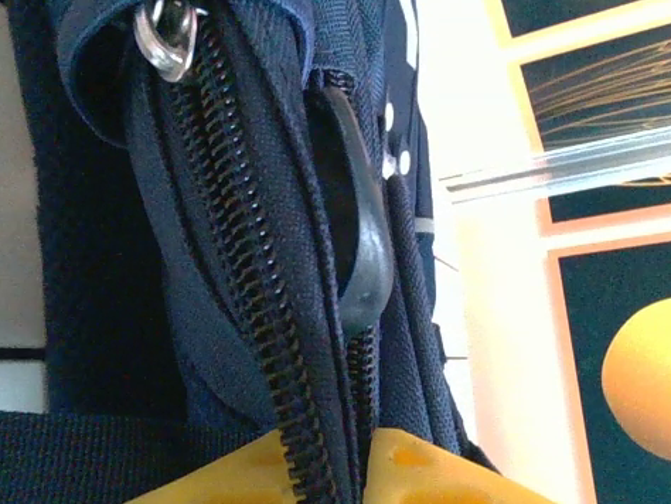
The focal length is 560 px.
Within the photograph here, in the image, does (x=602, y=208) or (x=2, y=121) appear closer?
(x=2, y=121)

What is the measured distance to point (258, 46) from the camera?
0.07m

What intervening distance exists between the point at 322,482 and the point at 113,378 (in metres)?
0.09

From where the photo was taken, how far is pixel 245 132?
2.88 inches

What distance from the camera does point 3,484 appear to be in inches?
3.56

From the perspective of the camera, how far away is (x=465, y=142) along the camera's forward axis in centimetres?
61.8

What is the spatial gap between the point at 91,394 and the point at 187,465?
50 millimetres

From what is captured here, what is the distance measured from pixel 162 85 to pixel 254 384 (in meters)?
0.05

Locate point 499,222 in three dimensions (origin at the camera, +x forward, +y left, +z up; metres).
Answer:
(0.711, -0.206, 0.037)

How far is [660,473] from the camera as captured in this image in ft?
1.95

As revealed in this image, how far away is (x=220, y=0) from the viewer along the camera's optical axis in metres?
0.08

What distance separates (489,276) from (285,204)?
0.66 m

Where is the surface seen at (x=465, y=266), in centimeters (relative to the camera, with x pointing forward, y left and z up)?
(71.7, -16.5, -1.9)

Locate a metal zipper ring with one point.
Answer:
(166, 38)

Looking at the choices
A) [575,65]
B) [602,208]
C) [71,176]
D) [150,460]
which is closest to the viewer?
[150,460]

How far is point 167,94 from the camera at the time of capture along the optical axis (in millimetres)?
82

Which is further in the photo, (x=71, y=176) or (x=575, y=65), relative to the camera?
(x=575, y=65)

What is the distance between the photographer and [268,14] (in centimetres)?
7.9
